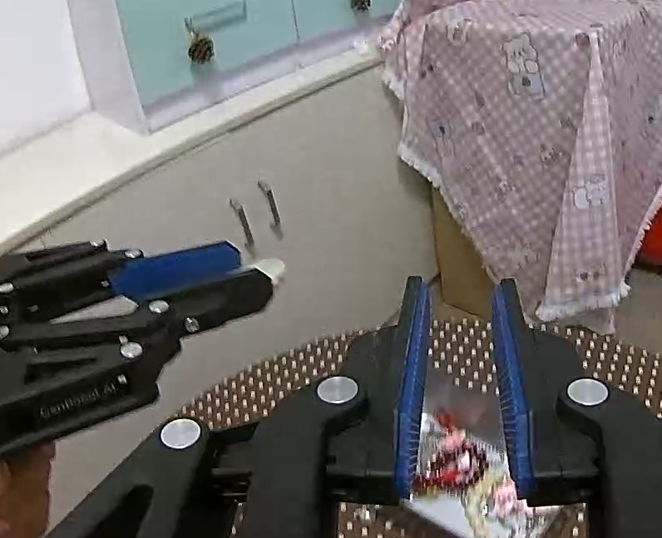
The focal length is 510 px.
Q: Estimate depth: the point at [229, 456]. Use meters.
A: ~0.080 m
Q: Estimate depth: the point at [589, 458]. Use meters.
A: ~0.067 m
Q: Estimate depth: the point at [300, 2]. Use meters.
A: ~0.951 m
Q: Estimate depth: the point at [534, 378]. Use meters.
A: ~0.084 m
Q: Estimate depth: the point at [244, 148]. Use meters.
A: ~0.897 m
Q: Estimate depth: the point at [257, 199]. Use meters.
A: ~0.950 m
Q: How far away from the viewer does the point at [412, 412] sit (meters)?
A: ~0.083 m
